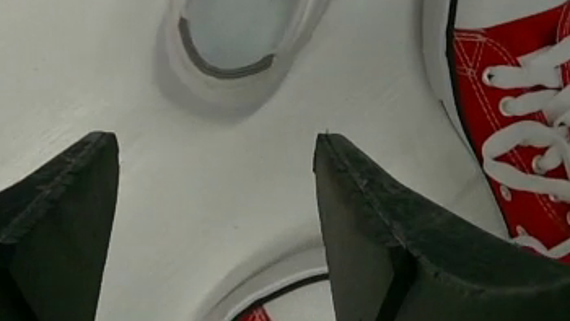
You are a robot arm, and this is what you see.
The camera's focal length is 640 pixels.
If someone wants to set a spoon beside the shoe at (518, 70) on the same side as the gripper, which side, right or left, in the camera's view should they use?
Answer: Left
Camera's-eye view: which sideways move, left or right, would risk hitting the shoe?
Answer: Right
